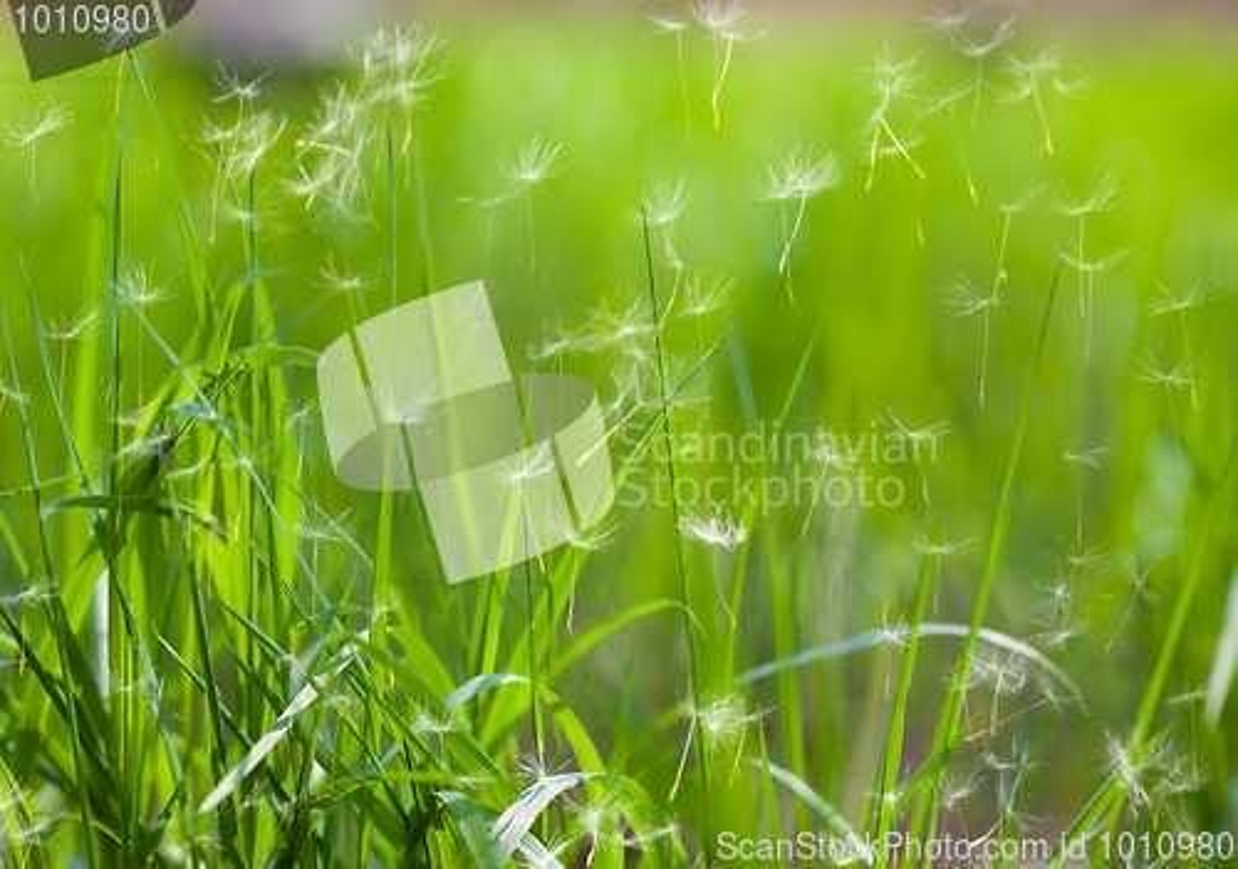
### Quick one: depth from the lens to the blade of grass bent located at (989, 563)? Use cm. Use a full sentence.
In camera coordinates, the blade of grass bent located at (989, 563) has a depth of 16 cm.

